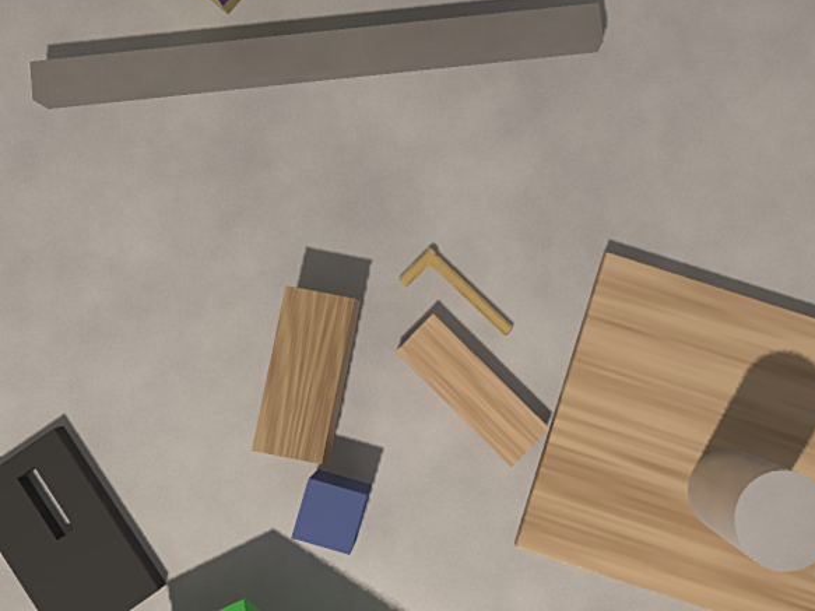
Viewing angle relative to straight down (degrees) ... 3
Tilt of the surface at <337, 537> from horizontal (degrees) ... 0
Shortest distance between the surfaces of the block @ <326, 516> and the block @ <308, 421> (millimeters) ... 6
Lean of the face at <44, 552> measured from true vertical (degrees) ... 90
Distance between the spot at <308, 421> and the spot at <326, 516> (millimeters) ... 38
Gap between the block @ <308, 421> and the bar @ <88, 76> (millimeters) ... 89
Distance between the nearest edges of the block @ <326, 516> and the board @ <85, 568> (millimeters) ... 61
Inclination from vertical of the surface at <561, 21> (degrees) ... 90
